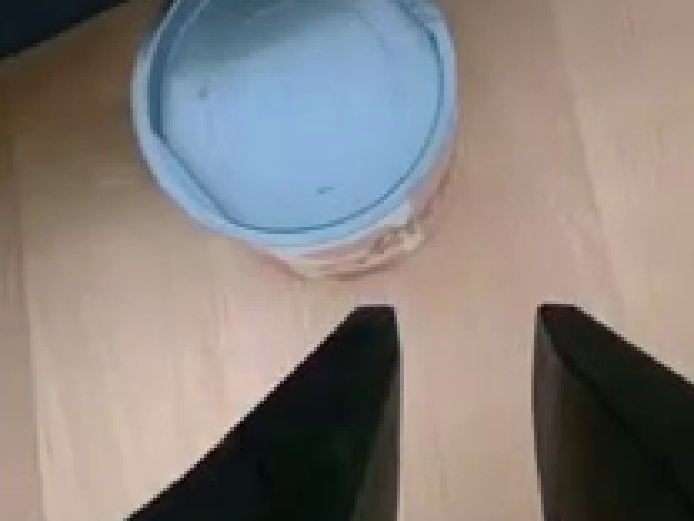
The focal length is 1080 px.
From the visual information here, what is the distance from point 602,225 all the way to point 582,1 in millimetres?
56

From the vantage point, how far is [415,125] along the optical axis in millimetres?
209

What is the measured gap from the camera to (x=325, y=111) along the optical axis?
0.215 m

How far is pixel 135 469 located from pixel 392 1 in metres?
0.126

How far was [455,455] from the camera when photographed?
0.251 m

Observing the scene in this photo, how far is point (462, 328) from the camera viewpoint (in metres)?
0.255

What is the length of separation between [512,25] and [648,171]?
4.9cm

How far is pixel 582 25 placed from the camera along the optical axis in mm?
262

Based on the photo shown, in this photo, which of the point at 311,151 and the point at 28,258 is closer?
the point at 311,151

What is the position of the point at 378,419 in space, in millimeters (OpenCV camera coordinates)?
(2, 12, 81)

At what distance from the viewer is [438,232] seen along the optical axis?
0.259 metres

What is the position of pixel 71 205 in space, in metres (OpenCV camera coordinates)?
(-0.069, -0.014, 0.274)

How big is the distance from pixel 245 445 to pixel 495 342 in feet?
0.599

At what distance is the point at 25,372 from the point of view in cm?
26.9

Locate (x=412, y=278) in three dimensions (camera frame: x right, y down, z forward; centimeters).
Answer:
(1.5, 0.4, 25.8)

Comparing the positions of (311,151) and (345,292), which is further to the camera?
(345,292)

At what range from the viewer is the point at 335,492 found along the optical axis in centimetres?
6.9

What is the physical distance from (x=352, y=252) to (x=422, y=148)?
0.029 metres

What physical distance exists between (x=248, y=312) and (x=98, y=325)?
3.8cm

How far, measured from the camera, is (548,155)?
0.258 meters
